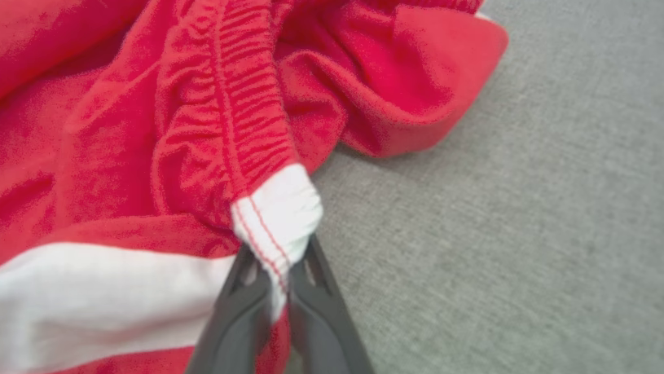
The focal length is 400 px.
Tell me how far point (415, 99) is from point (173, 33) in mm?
74

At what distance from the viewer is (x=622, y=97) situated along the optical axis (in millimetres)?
158

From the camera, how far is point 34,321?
0.077 meters

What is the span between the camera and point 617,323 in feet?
0.337

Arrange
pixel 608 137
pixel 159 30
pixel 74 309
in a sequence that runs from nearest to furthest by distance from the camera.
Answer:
1. pixel 74 309
2. pixel 159 30
3. pixel 608 137

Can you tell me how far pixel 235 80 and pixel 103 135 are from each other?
4.1 centimetres

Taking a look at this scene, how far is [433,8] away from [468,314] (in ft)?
0.323

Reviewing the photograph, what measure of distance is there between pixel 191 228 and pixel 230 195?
0.050 ft

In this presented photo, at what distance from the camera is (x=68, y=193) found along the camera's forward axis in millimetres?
97

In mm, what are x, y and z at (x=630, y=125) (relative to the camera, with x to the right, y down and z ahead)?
(101, -21, 148)

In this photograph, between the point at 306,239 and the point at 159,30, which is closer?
the point at 306,239

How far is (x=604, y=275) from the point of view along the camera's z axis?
0.363 feet

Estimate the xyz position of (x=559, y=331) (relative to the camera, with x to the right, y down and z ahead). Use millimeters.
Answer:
(55, 35, 101)

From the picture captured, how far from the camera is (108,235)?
88mm

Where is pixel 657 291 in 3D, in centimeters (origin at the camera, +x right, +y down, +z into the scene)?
(8.3, 2.7, 10.8)

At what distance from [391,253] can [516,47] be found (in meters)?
0.117

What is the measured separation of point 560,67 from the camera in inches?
6.67

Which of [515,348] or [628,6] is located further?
[628,6]

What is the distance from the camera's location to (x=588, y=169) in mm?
134

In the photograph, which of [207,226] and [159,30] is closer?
[207,226]

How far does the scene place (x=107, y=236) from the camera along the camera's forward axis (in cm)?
8.8

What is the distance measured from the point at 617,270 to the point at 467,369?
0.051 metres

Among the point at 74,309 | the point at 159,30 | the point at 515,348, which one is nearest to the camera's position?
the point at 74,309
